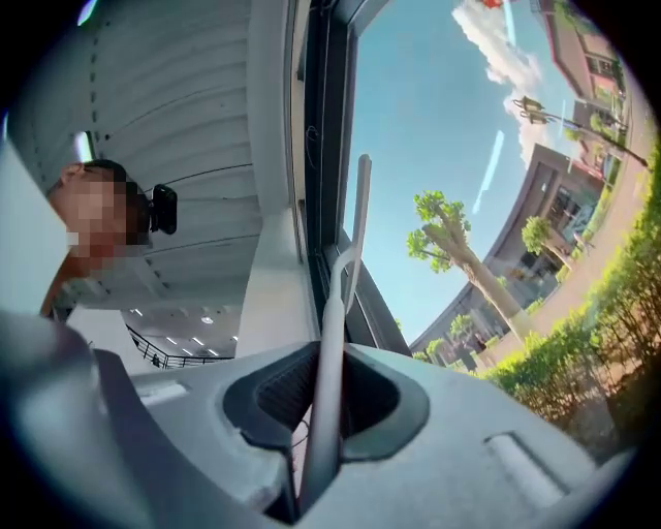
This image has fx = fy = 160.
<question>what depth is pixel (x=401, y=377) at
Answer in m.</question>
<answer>About 0.06 metres</answer>
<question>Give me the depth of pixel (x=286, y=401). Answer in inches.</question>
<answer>About 3 inches</answer>
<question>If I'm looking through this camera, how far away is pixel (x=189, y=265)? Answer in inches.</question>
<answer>About 61 inches</answer>
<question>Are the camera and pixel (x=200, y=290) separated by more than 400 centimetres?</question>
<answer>No</answer>
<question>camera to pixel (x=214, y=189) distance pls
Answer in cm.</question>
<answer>About 114 centimetres</answer>
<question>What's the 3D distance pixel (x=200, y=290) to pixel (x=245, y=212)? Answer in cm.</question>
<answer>About 135 centimetres</answer>
